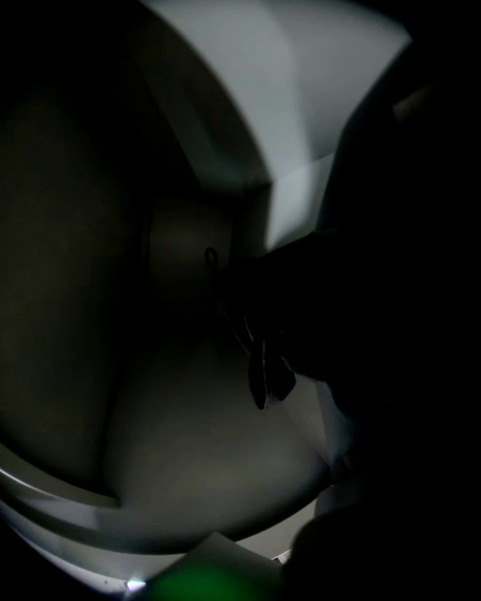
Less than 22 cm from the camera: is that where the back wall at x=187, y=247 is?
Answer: no
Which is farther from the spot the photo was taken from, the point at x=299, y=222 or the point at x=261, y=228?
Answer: the point at x=261, y=228
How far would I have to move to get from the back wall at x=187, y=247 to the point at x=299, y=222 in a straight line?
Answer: 25.3 cm
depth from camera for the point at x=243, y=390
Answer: 18.1 cm
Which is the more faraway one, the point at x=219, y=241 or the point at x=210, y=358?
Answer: the point at x=219, y=241
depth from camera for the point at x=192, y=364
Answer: 21.3 cm
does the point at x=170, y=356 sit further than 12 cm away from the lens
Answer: yes
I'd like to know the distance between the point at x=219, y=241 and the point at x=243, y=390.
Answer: 31.0 cm
